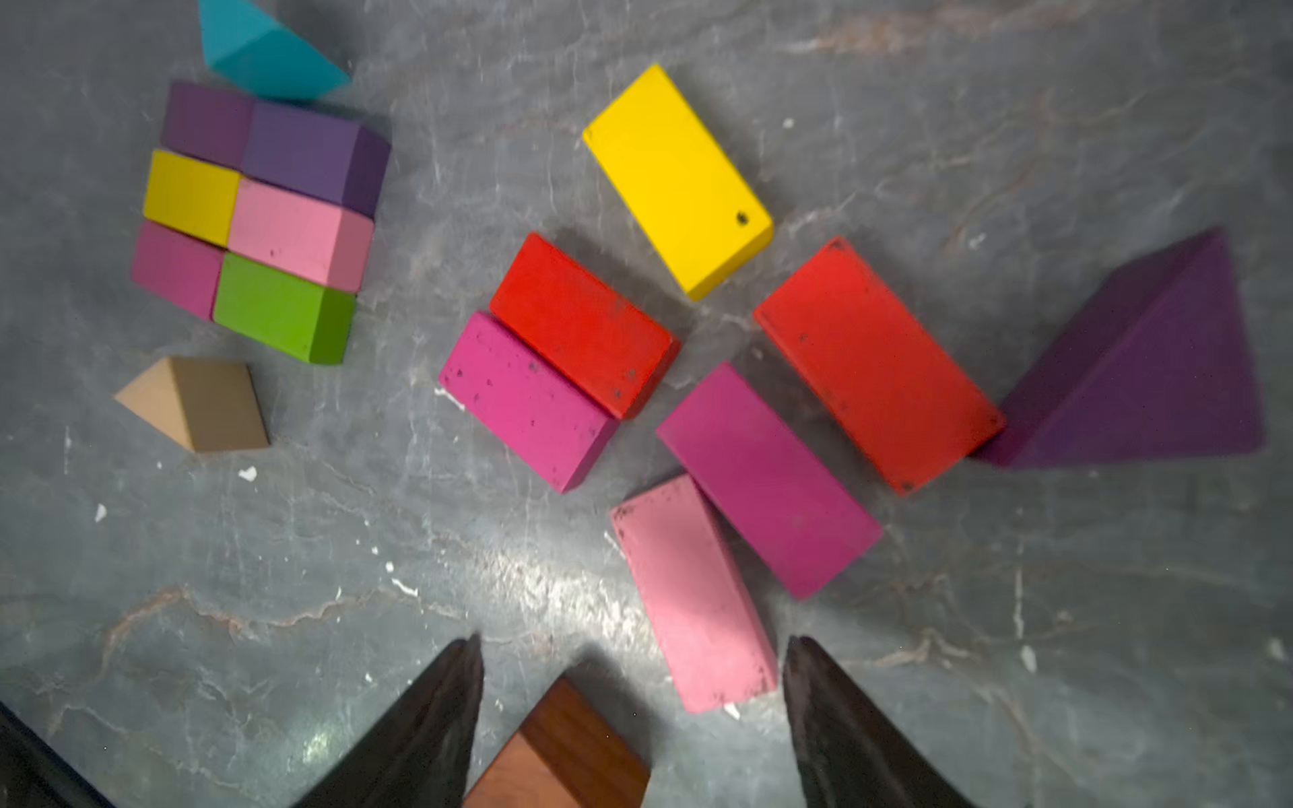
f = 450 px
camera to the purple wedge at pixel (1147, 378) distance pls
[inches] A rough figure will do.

4 in

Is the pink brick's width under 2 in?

yes

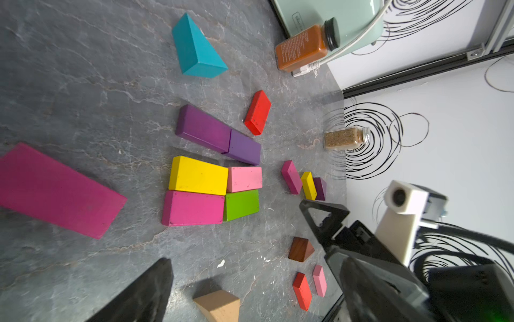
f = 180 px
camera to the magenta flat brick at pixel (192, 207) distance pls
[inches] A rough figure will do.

7 in

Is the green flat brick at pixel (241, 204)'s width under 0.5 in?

no

